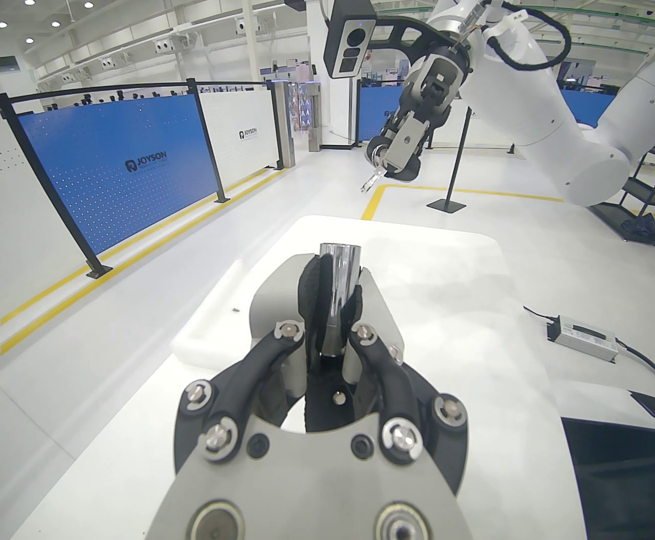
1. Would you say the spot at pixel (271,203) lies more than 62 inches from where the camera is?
Yep.
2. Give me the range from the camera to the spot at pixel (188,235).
~223 centimeters.
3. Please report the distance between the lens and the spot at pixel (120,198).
~186 centimeters.
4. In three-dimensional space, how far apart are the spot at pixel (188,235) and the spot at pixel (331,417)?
~246 centimeters.
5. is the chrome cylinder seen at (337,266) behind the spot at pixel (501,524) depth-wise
Nope.
